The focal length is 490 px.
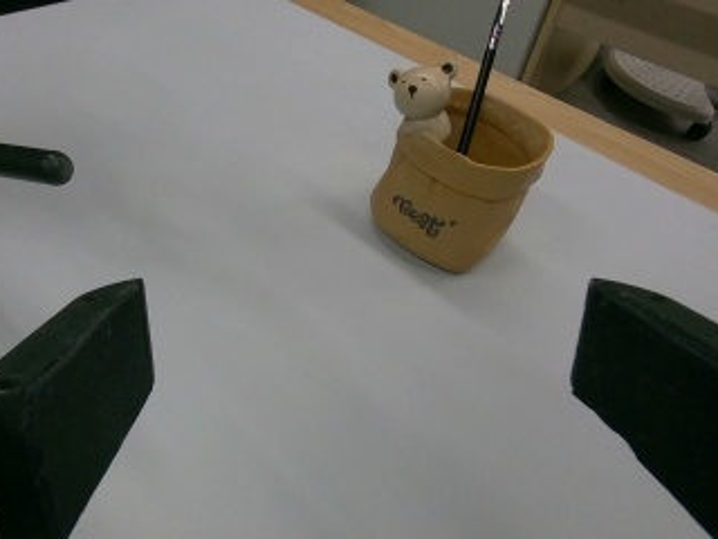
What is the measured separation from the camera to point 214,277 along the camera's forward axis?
26.5cm

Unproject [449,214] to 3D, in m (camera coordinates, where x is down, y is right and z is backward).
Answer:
(-0.029, 0.047, -0.259)

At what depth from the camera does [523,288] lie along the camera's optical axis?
0.959 feet

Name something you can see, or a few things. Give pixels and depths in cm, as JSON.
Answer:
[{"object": "tan bear-topped cup", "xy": [458, 189], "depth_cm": 24.7}]

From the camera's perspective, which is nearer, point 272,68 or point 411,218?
point 411,218

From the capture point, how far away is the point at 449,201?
25.5 centimetres

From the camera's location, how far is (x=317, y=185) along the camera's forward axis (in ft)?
1.077

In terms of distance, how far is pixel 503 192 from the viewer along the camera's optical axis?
9.63 inches

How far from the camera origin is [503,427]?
0.758 ft

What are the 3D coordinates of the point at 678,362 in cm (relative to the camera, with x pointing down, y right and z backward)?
(1.4, 4.8, -7.8)

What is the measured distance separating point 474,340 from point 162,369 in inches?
6.23

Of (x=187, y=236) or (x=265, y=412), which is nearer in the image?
(x=265, y=412)

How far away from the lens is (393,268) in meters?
0.288

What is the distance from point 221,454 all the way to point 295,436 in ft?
0.106

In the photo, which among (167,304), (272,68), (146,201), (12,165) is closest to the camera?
(12,165)

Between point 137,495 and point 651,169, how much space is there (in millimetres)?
450

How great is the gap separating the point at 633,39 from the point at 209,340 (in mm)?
1421

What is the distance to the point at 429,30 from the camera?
1.539 meters
